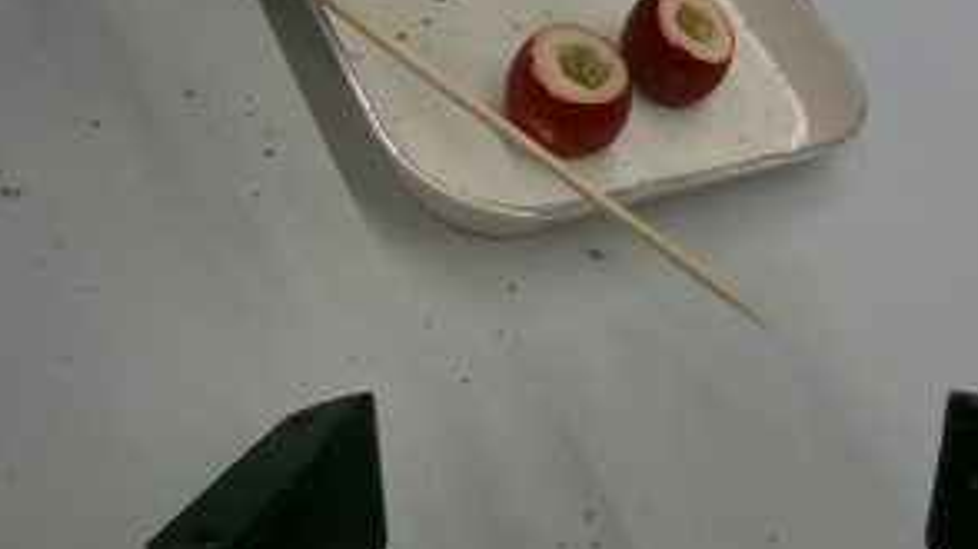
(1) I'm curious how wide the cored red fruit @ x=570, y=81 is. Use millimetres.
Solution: 28 millimetres
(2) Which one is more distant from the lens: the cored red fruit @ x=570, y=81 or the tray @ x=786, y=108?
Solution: The tray
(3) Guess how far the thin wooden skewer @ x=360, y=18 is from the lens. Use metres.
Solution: 0.180 metres
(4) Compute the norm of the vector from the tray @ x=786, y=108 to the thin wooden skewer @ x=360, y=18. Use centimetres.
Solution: 12.7 centimetres
